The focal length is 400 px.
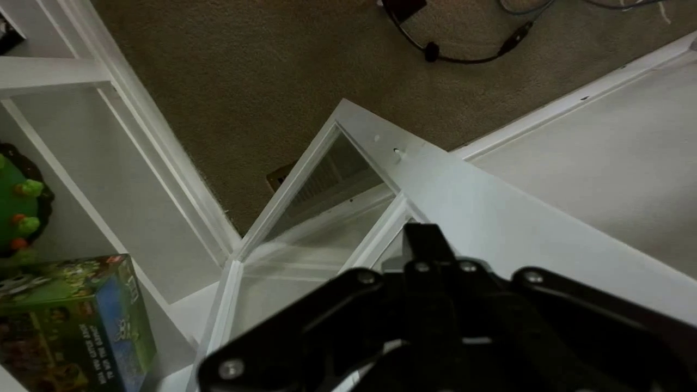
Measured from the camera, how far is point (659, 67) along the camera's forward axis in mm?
1023

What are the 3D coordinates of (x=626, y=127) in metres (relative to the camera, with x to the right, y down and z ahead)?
(0.584, -0.151, 0.850)

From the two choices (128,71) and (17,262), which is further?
(128,71)

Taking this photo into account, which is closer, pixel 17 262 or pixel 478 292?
pixel 478 292

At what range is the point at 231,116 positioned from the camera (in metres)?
0.940

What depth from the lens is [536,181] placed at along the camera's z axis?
82.7 centimetres

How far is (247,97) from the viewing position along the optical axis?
930 millimetres

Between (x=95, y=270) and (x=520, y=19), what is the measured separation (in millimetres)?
1037

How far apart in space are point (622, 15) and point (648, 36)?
0.106m

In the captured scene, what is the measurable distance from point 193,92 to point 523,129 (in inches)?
32.13

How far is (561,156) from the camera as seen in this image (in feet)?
2.831

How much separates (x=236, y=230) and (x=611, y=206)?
2.688 feet

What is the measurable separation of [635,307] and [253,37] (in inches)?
36.36

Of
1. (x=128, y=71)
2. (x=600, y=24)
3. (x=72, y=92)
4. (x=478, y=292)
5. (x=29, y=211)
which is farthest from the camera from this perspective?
(x=600, y=24)

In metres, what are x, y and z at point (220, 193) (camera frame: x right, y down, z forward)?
(-0.327, -0.013, 1.000)

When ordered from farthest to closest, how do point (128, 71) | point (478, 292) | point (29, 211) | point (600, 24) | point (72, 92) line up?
point (600, 24) → point (128, 71) → point (72, 92) → point (29, 211) → point (478, 292)

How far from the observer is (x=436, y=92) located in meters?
1.008

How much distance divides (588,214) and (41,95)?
1032 millimetres

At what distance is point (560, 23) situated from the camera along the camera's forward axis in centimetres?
101.1

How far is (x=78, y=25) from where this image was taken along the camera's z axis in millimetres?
774

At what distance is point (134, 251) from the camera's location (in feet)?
2.985

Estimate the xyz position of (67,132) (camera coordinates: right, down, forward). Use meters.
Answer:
(-0.573, -0.134, 0.807)

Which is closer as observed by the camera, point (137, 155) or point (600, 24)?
point (137, 155)
